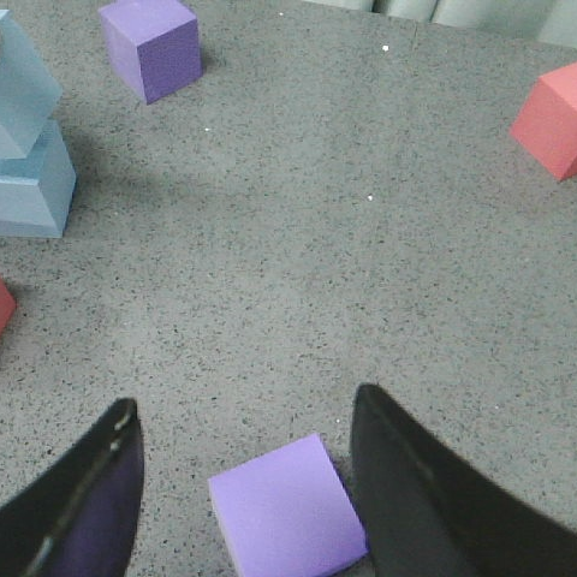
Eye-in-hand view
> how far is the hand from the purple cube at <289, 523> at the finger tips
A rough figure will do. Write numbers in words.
nineteen centimetres
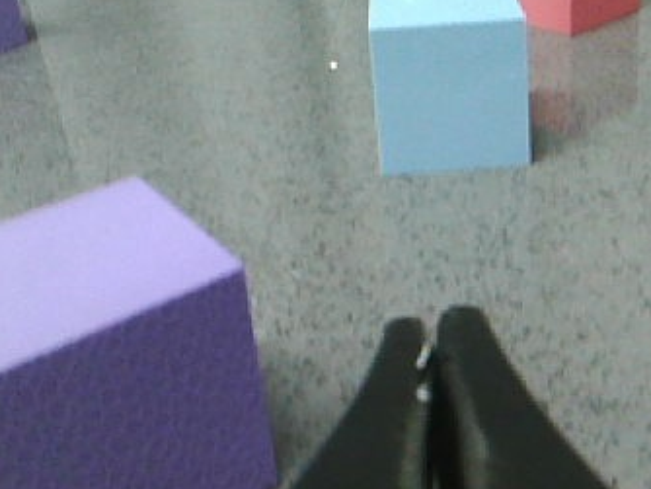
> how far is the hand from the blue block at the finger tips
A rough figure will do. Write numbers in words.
twenty-five centimetres
